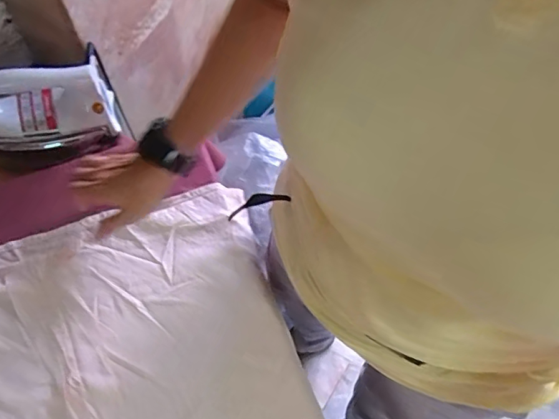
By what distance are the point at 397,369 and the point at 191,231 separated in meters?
0.301

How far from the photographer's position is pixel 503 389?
45.9 cm

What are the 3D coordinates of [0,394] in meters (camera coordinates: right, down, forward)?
(-0.316, 0.209, 0.492)

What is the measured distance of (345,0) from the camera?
245 millimetres

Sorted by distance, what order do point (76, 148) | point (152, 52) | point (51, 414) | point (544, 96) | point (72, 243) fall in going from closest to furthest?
1. point (544, 96)
2. point (51, 414)
3. point (72, 243)
4. point (76, 148)
5. point (152, 52)

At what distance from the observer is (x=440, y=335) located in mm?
389

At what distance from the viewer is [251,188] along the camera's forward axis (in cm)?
111.8

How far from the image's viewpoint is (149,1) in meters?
0.799

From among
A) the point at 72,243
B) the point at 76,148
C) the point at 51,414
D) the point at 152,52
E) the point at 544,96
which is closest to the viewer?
the point at 544,96

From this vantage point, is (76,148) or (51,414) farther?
(76,148)

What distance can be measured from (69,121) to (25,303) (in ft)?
0.842

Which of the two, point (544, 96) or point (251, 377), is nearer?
point (544, 96)

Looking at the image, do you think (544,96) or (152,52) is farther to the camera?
(152,52)

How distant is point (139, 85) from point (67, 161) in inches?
10.98

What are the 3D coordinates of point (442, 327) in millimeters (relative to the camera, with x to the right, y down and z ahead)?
(121, 92, 378)

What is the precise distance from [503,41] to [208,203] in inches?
18.77

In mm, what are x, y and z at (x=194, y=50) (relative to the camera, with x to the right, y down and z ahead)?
(-173, -305, 983)

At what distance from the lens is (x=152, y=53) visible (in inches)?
34.20

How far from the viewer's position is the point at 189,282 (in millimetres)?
589

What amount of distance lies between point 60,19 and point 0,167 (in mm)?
222

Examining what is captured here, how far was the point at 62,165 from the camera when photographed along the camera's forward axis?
2.109ft

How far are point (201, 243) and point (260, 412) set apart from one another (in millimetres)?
220

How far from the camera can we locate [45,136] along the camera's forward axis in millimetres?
647
